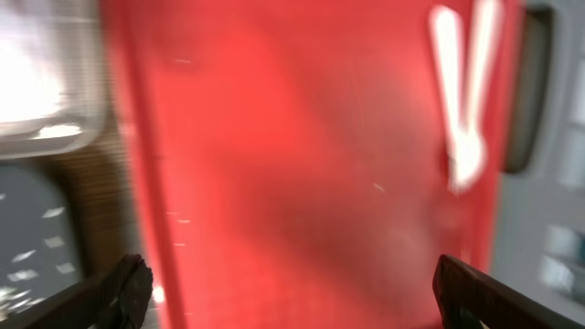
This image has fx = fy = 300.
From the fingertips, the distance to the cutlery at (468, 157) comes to 0.225 m.
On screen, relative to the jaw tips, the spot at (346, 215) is higher.
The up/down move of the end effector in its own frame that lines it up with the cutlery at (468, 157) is 0.034 m down.
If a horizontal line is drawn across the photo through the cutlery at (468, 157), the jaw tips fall below it.
